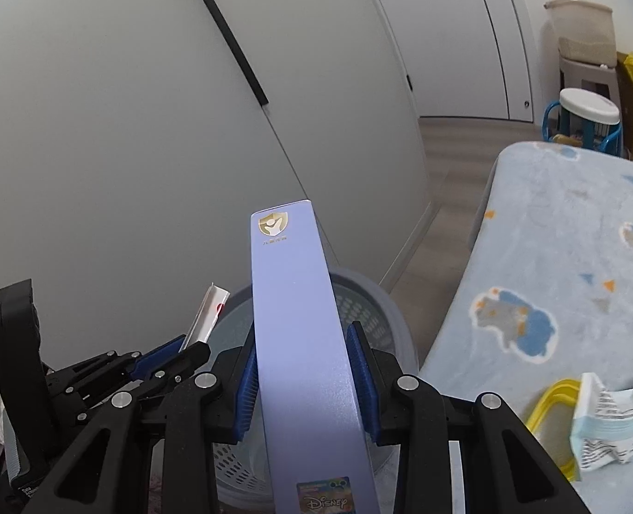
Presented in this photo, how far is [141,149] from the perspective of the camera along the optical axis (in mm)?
295

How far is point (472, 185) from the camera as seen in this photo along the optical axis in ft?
3.356

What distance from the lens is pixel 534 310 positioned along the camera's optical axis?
0.195 m

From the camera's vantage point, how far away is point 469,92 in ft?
4.250

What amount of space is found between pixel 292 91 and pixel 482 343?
469mm

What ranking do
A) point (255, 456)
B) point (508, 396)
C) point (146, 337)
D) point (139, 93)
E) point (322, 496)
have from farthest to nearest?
1. point (146, 337)
2. point (255, 456)
3. point (139, 93)
4. point (508, 396)
5. point (322, 496)

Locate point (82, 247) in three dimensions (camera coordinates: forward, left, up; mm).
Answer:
(264, 289, 12)

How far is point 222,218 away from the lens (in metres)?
0.409

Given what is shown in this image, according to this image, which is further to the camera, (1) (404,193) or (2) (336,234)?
(1) (404,193)

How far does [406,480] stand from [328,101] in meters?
0.579

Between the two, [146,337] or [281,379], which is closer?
[281,379]

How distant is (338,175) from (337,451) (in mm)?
553

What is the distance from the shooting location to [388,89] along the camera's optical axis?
640 mm

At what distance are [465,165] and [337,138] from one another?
884mm

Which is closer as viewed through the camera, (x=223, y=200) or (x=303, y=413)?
(x=303, y=413)

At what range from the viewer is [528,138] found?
1096 millimetres

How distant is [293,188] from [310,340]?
1.411 feet

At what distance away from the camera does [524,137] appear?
43.49 inches

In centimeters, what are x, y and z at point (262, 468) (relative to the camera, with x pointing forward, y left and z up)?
(28.8, 6.7, -27.4)

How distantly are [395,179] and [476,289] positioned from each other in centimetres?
56.7

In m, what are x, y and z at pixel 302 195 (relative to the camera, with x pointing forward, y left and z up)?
(0.515, 0.025, 0.114)

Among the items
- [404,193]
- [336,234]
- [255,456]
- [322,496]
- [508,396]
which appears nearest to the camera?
[322,496]

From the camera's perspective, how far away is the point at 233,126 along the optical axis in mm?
381
